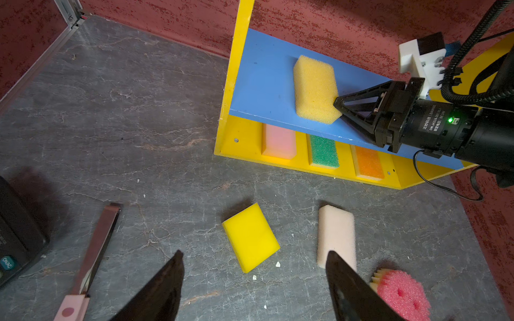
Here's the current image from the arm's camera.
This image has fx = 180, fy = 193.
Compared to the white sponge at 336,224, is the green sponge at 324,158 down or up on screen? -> up
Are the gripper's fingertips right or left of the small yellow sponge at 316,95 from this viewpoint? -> left
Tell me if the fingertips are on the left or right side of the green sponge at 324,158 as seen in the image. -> left
